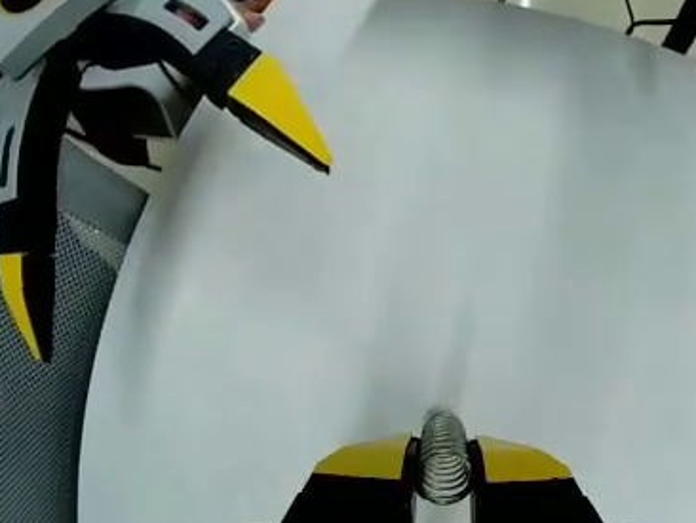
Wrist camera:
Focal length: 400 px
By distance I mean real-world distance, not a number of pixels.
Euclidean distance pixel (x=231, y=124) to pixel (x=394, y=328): 19 cm
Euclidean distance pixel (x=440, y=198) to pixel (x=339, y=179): 6 cm
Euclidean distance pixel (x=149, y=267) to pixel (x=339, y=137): 15 cm
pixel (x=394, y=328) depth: 21 cm
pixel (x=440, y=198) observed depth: 22 cm
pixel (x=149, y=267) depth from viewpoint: 25 cm
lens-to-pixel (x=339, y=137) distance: 25 cm
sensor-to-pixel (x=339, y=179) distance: 24 cm
